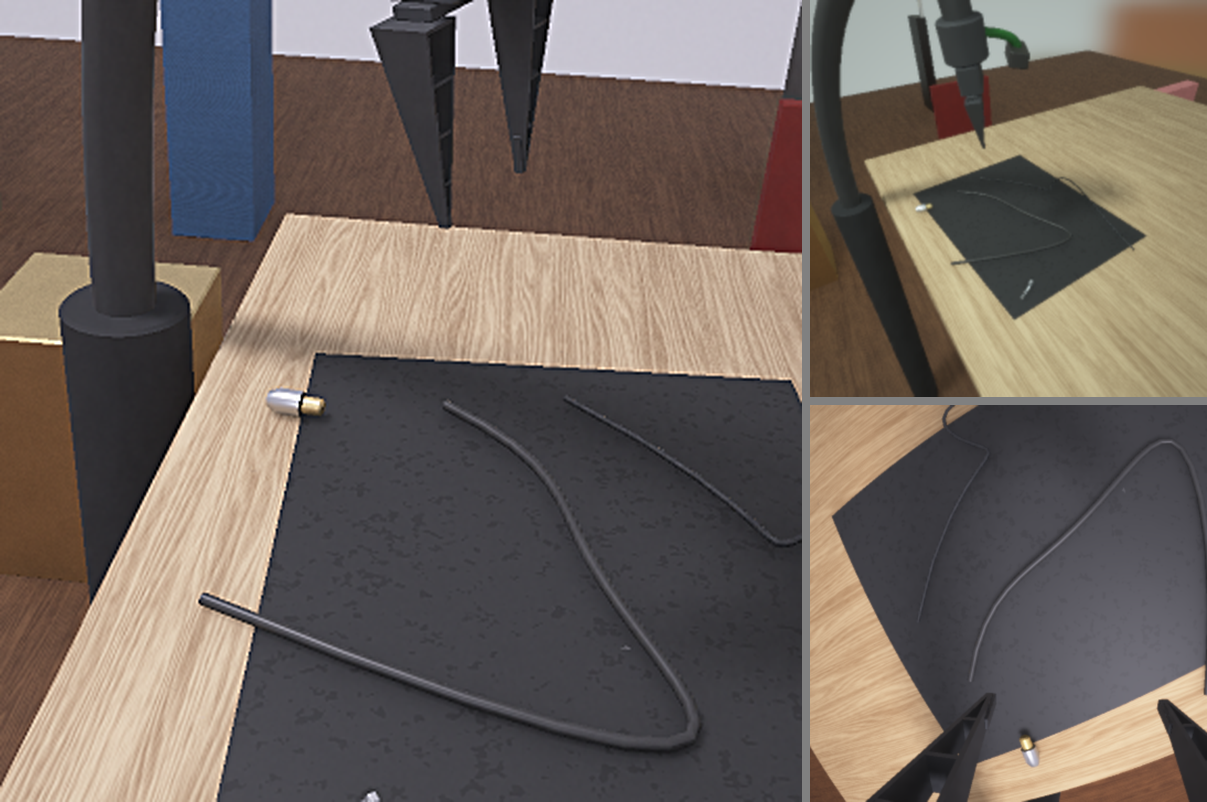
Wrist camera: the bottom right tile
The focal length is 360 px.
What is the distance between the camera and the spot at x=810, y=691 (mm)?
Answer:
432 mm
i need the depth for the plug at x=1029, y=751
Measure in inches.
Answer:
13.5 in
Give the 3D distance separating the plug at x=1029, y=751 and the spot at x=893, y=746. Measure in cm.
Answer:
18.0 cm
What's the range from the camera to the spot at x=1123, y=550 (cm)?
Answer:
30.5 cm
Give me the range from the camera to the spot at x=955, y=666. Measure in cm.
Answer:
36.5 cm
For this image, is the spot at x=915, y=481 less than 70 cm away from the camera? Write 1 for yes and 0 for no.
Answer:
1
